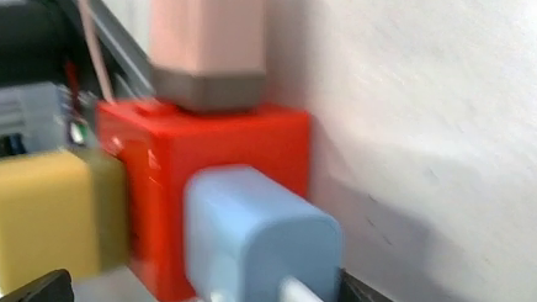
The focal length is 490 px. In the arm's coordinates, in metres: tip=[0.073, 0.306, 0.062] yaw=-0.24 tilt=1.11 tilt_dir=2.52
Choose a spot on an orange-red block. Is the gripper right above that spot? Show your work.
Orange-red block: pixel (163, 143)
Where the gripper would land: (198, 280)
Gap right in the picture ≈ -0.018 m
Gap up in the picture ≈ 0.039 m
Picture right, in the arm's axes = (cos(yaw), sin(yaw)) = (cos(-0.24), sin(-0.24)) = (0.971, -0.238)
Picture up, in the arm's axes = (-sin(yaw), cos(yaw)) = (0.238, 0.971)
Move = gap right * picture right + gap up * picture up = -0.018 * (0.971, -0.238) + 0.039 * (0.238, 0.971) = (-0.008, 0.042) m
Target = tip + move = (0.073, 0.306) + (-0.008, 0.042) = (0.065, 0.348) m
Distance to move = sqrt((-0.008)^2 + 0.042^2) = 0.043 m
Lined up (within 0.02 m)? 0.043 >= 0.02, so no
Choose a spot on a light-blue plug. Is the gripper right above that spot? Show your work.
Light-blue plug: pixel (253, 234)
Where the gripper would land: (198, 280)
Gap right in the picture ≈ 0.026 m
Gap up in the picture ≈ 0.030 m
Picture right, in the arm's axes = (cos(yaw), sin(yaw)) = (cos(-0.24), sin(-0.24)) = (0.971, -0.238)
Picture up, in the arm's axes = (-sin(yaw), cos(yaw)) = (0.238, 0.971)
Move = gap right * picture right + gap up * picture up = 0.026 * (0.971, -0.238) + 0.030 * (0.238, 0.971) = (0.032, 0.023) m
Target = tip + move = (0.073, 0.306) + (0.032, 0.023) = (0.105, 0.329) m
Distance to move = sqrt(0.032^2 + 0.023^2) = 0.039 m
Lined up (within 0.02 m)? 0.039 >= 0.02, so no
